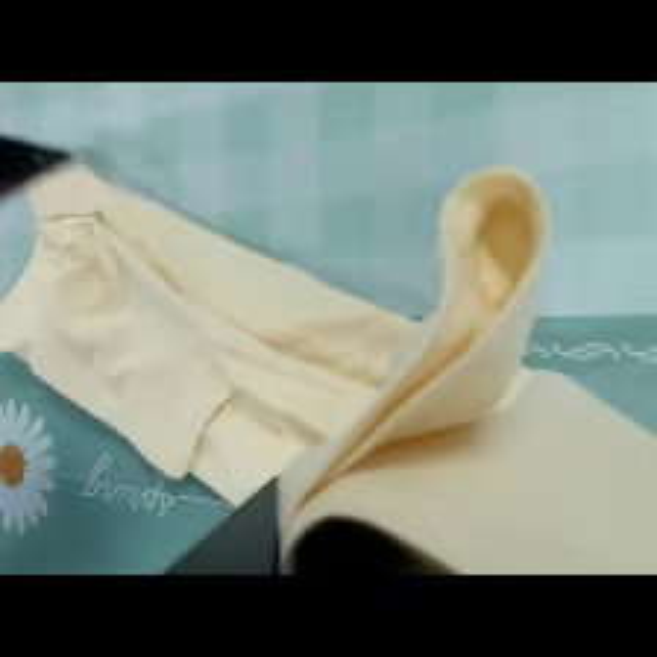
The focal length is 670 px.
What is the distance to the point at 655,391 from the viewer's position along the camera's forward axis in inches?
13.66

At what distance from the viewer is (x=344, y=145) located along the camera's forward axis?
17.35 inches

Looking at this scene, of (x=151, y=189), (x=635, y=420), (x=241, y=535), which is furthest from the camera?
(x=151, y=189)

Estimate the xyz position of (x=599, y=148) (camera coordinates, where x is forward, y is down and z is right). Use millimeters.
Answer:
(361, -116, 168)

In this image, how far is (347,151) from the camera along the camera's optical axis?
44.0 cm

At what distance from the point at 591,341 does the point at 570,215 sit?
2.75 inches

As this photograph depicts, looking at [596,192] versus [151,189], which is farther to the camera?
[151,189]

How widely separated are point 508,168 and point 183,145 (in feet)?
0.817

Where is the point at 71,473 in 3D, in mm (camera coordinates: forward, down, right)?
(561, 91, -178)

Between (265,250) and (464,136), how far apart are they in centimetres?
15.2

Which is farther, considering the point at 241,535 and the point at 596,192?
the point at 596,192

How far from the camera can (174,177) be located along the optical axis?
20.41 inches

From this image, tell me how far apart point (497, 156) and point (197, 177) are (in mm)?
223

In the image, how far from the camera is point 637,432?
344mm

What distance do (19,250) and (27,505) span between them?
22.7 cm

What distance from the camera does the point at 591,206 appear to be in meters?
0.363

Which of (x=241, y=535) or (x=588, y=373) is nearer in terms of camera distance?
(x=241, y=535)

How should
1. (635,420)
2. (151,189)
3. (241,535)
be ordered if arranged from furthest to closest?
(151,189), (635,420), (241,535)

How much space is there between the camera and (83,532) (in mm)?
548

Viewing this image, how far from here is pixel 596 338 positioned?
36.2 centimetres

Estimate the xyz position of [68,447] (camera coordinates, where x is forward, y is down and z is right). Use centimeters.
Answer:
(56.4, 6.9, -18.2)

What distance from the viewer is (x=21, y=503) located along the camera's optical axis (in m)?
0.592

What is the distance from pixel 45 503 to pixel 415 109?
16.84 inches
